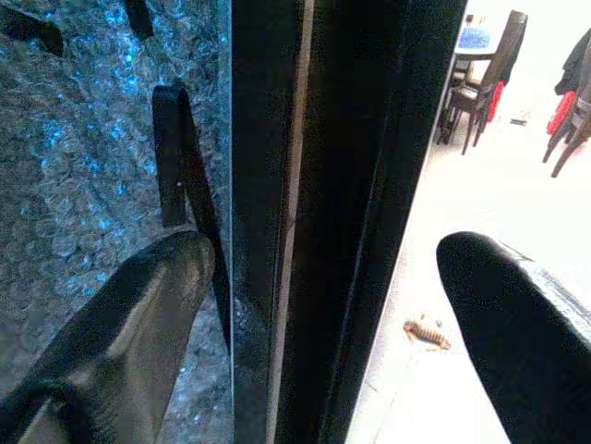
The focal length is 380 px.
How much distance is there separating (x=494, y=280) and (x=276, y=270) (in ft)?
0.21

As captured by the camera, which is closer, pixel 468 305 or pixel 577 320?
pixel 577 320

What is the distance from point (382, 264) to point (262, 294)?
0.04 metres

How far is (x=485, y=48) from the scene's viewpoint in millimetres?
145

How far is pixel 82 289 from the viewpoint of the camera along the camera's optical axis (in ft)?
0.52

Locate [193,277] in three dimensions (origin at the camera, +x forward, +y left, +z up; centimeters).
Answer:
(8.5, 2.3, -1.3)

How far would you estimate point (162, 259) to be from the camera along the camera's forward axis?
75 mm

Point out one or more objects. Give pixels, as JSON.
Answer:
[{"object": "bubble wrap", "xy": [84, 156]}]

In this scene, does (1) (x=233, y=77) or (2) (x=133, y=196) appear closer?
(1) (x=233, y=77)

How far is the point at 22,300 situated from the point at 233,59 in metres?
0.14

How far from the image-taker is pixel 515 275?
7.4 cm

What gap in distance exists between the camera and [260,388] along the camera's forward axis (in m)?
0.16

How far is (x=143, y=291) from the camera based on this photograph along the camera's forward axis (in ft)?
0.21

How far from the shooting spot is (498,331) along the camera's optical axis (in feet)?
0.25

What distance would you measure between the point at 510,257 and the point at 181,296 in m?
0.07

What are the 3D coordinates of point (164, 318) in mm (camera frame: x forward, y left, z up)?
(69, 24, -18)

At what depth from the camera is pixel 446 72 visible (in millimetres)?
93

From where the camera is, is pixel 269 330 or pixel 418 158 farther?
pixel 269 330
